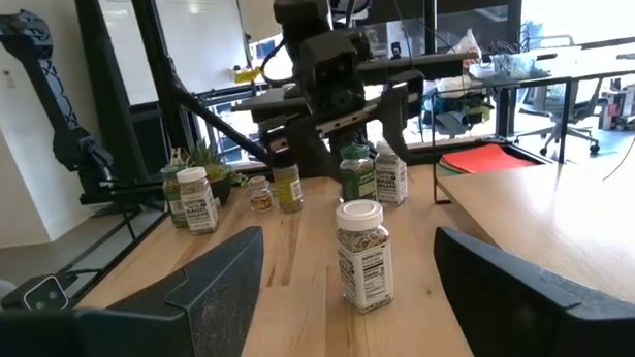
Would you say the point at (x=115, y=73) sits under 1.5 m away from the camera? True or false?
False.
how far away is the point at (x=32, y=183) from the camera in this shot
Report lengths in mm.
~2433 mm.
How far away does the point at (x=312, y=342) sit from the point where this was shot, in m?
~0.312 m.
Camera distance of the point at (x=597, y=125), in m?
~3.298 m.
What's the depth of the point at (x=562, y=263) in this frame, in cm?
~30.2 cm.
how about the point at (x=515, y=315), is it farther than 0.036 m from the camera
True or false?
True.
